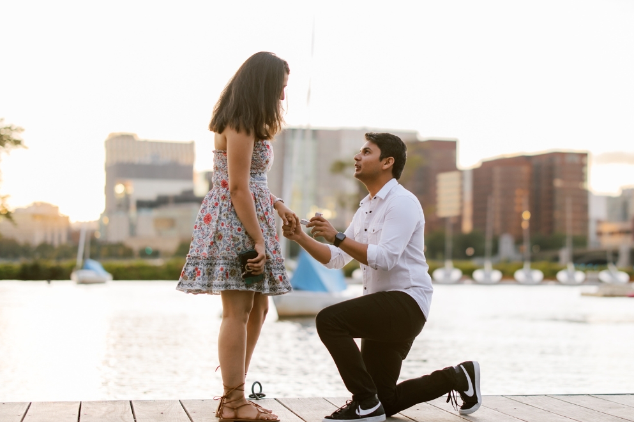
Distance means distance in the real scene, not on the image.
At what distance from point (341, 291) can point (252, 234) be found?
52.4 ft

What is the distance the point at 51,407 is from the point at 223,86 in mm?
1435

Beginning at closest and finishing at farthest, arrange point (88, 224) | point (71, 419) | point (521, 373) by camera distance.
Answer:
point (71, 419) → point (521, 373) → point (88, 224)

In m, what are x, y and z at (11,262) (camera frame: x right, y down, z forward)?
(-18.09, 3.04, 50.02)

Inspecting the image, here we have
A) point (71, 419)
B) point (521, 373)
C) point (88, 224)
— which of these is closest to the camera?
point (71, 419)

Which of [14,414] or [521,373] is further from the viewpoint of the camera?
[521,373]

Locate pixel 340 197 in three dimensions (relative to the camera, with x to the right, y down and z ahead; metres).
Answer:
(2.13, -1.19, 75.99)

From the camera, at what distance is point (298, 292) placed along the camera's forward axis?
18474 mm

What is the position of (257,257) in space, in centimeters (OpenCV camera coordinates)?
(-22, 17, 311)

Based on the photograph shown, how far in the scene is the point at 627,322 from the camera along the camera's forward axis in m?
20.3

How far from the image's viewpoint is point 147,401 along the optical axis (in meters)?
3.50

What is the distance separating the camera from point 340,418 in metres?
3.12

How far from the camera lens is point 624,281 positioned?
165 ft

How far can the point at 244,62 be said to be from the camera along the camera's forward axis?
10.6 feet

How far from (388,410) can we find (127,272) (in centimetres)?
5133

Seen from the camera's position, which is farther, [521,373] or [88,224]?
[88,224]

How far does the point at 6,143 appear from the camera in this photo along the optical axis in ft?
118

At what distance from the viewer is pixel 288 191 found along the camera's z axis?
29759mm

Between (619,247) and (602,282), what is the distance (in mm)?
24203

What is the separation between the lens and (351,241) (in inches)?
124

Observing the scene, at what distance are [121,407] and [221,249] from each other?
78 centimetres

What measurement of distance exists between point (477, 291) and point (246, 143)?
146 feet
